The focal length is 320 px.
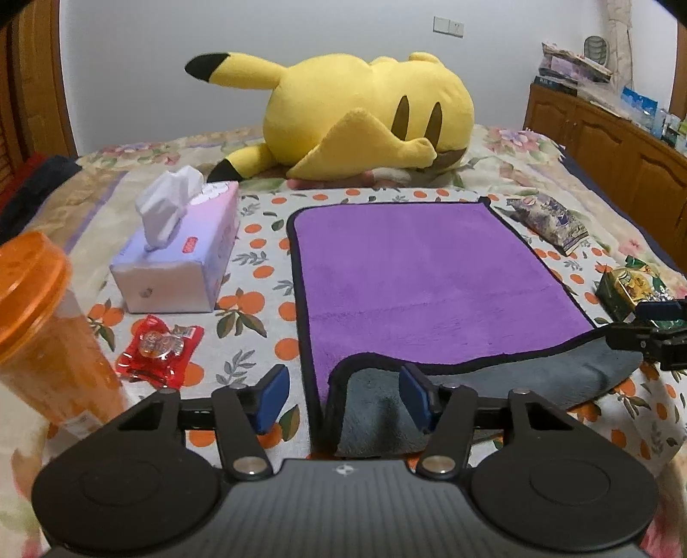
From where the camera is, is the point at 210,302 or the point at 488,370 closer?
the point at 488,370

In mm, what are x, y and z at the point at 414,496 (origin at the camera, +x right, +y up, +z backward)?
(13, -37, -50)

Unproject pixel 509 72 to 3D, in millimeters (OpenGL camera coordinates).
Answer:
(934, 1293, -1316)

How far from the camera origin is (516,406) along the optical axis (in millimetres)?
82

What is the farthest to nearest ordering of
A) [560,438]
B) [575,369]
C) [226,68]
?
[226,68], [575,369], [560,438]

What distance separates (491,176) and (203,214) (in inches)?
23.19

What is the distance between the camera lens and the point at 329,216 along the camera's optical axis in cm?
38.5

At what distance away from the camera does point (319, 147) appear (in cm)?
43.2

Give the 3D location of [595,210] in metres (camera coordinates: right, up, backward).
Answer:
(0.588, 0.205, -0.566)

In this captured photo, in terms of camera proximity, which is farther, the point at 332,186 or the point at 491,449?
the point at 332,186

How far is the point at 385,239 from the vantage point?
35.2cm

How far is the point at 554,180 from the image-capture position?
66.3cm

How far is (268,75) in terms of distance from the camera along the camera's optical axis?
41.9cm

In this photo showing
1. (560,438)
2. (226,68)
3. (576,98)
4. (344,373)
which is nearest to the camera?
(560,438)

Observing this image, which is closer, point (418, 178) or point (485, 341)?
point (485, 341)

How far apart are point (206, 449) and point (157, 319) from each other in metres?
0.123

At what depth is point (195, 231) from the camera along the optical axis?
25.0cm

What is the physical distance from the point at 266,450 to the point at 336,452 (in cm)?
5.0

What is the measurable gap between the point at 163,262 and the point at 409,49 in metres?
1.633

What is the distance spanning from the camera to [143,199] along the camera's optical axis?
0.628 ft

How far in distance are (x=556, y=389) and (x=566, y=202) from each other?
0.555 m

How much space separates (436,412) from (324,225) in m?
0.304

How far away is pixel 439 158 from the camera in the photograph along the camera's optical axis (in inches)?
20.21
